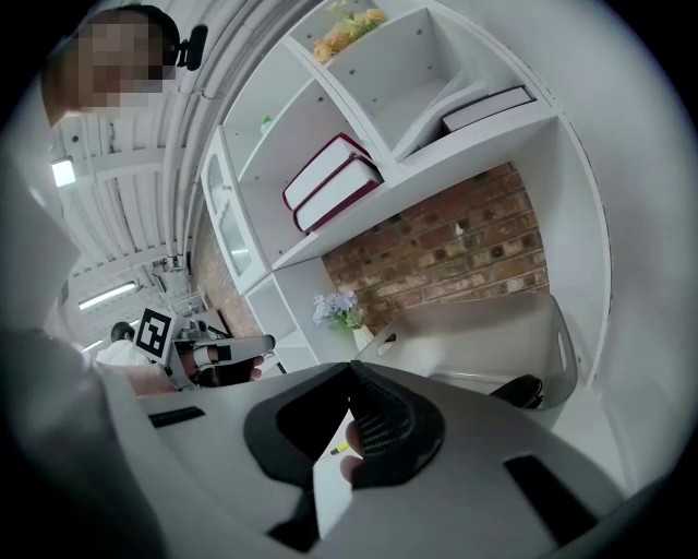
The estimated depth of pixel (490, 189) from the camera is 352 millimetres.
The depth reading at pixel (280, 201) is 555 millimetres.
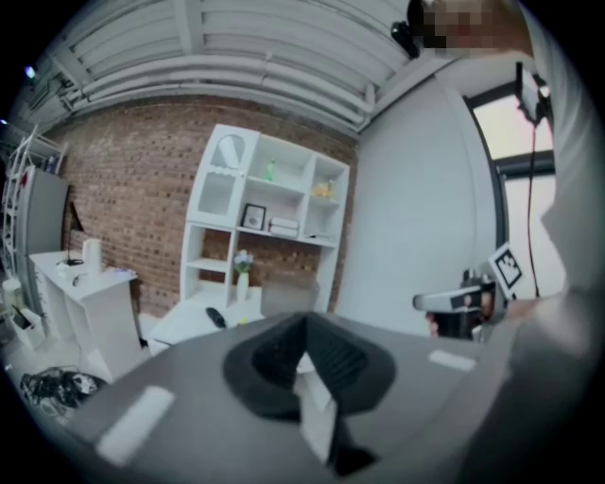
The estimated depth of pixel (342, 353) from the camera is 64 millimetres.
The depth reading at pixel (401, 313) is 752 millimetres.
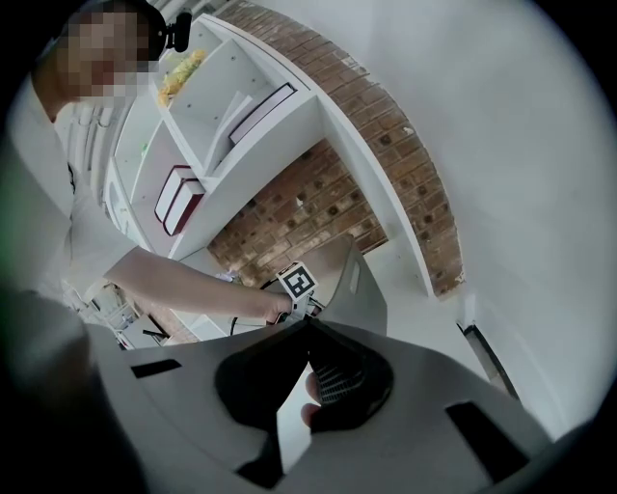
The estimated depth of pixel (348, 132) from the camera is 205 millimetres.
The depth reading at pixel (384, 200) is 274 millimetres.
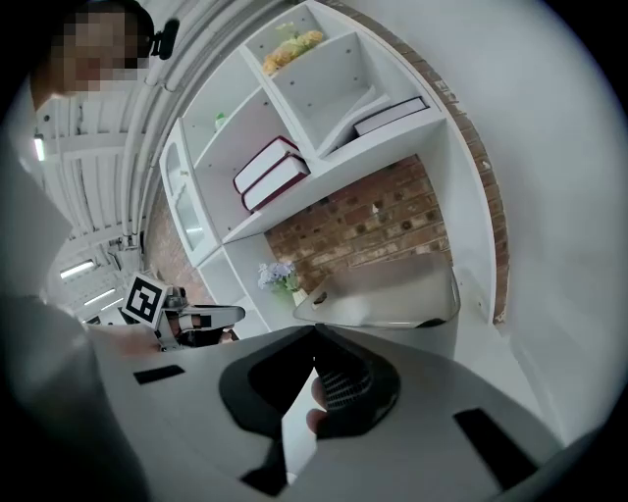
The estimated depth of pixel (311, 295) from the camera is 442 millimetres.
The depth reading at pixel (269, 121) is 404 millimetres.
